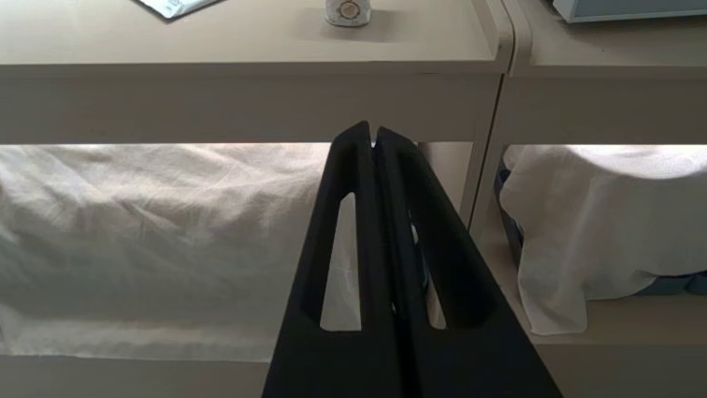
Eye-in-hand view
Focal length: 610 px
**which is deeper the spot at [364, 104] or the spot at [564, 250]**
The farther one is the spot at [564, 250].

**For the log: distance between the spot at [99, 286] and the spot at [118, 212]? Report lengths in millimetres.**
About 127mm.

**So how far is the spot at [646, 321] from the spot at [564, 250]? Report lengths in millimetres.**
I get 182mm.

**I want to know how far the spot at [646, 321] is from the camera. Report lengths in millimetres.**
It's 951mm away.

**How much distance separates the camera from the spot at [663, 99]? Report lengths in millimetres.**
588mm, roughly.

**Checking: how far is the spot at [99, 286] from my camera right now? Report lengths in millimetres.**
It's roughly 896mm from the lens.

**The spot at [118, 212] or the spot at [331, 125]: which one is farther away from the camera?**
The spot at [118, 212], I'd say.

